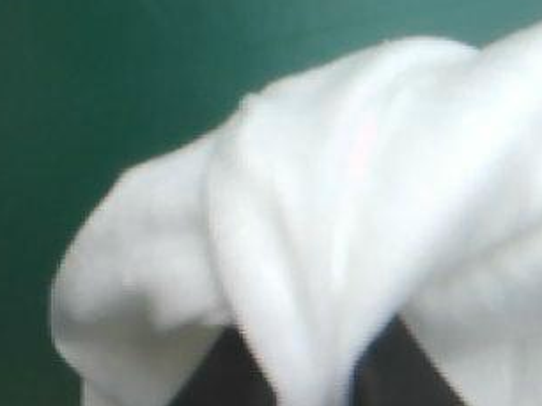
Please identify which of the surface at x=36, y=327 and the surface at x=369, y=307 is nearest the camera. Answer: surface at x=369, y=307
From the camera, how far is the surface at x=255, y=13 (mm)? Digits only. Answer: 193
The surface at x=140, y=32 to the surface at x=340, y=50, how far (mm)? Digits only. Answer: 46
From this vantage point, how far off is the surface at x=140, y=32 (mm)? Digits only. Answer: 197
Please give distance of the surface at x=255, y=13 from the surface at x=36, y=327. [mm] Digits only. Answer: 82
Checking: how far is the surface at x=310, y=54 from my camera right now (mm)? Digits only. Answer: 190
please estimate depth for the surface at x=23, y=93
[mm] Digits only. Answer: 199
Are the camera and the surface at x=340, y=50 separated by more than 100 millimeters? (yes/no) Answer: Yes
